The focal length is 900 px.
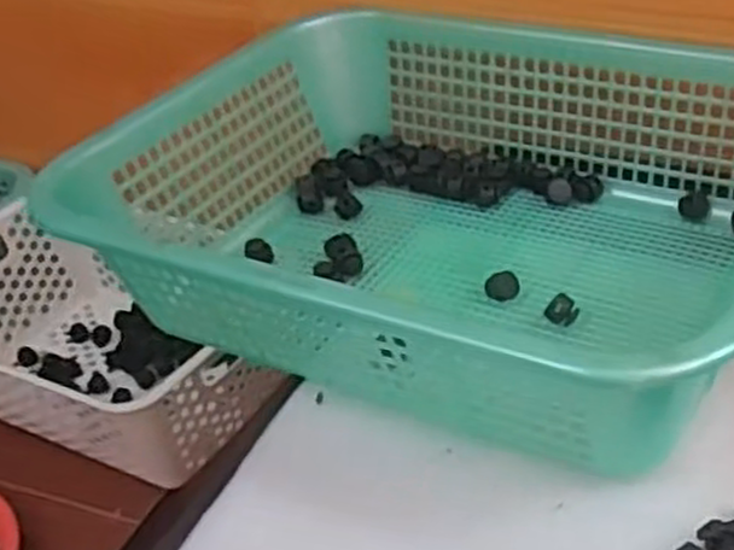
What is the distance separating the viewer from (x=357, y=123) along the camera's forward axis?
0.68 m

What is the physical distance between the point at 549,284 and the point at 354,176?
182 millimetres

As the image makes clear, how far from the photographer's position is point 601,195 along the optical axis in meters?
0.59

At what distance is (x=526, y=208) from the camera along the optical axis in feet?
1.94

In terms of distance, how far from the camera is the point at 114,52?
3.982 feet

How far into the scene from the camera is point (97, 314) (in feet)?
3.21

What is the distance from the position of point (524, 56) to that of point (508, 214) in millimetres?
108

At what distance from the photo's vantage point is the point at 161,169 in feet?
1.90

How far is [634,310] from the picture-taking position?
1.628 ft

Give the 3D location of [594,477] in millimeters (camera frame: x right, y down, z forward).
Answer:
(105, 93, 395)

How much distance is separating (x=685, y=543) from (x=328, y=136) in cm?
41.5

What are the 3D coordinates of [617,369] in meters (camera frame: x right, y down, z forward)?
(0.095, 0.036, 0.326)

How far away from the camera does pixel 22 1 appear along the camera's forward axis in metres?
1.18

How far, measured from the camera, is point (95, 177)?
0.54 m

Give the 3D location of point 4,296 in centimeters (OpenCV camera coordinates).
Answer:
(-32.8, 2.5, 92.0)

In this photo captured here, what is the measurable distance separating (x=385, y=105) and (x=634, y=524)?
1.288ft
